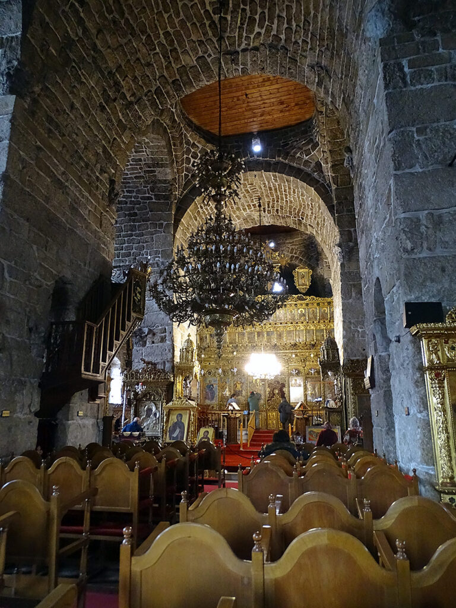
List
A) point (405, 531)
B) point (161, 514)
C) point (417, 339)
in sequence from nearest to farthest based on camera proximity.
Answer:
point (405, 531) → point (417, 339) → point (161, 514)

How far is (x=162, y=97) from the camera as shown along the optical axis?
344 inches

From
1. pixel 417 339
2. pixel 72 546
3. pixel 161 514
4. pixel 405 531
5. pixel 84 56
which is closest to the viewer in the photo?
pixel 405 531

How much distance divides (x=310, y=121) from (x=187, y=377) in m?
8.39

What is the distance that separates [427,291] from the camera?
13.3 ft

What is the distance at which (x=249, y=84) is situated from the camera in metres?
11.0

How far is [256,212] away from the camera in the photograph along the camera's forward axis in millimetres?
15078

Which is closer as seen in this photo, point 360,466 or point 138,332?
point 360,466

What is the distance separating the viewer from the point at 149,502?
425 centimetres

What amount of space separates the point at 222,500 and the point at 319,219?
11.8 m

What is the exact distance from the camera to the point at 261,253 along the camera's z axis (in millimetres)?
8148

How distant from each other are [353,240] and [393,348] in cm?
666

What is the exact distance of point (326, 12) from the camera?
6.47m

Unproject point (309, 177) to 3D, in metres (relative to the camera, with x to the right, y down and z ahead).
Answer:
(2.40, -3.73, 12.18)

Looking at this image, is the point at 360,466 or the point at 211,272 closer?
the point at 360,466

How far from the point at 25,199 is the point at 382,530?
568 centimetres

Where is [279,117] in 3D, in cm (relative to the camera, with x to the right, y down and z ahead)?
(153, -550, 1219)

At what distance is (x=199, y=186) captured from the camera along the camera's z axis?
8781 mm

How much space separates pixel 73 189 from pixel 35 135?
1.16 meters

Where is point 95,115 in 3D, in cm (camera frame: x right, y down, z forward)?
(-234, -333, 732)

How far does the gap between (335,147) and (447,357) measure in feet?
26.8

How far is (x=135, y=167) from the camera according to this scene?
1184 centimetres

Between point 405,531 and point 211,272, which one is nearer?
point 405,531
